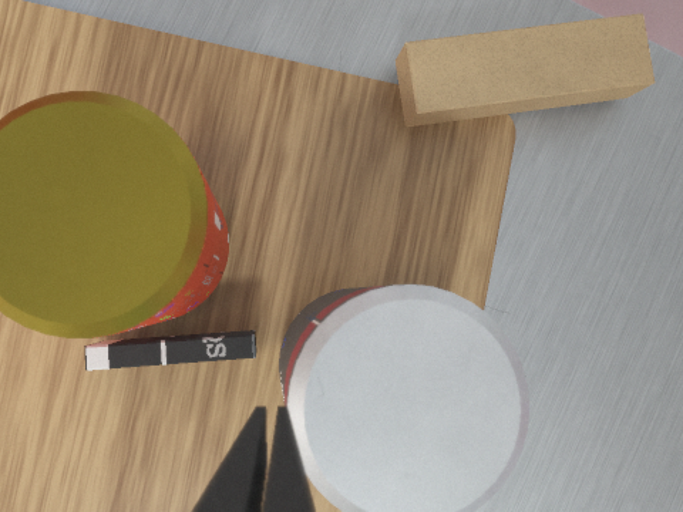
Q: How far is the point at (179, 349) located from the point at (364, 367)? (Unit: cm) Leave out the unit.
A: 10.8
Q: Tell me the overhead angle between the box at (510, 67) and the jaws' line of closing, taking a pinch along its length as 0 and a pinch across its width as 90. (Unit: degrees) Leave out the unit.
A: 9
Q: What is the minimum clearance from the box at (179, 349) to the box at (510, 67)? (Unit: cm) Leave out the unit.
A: 11.2
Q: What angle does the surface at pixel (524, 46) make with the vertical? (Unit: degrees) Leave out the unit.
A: 90
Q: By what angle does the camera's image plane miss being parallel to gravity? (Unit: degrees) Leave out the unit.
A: 83
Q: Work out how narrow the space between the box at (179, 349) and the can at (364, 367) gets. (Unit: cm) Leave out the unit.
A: 1.0
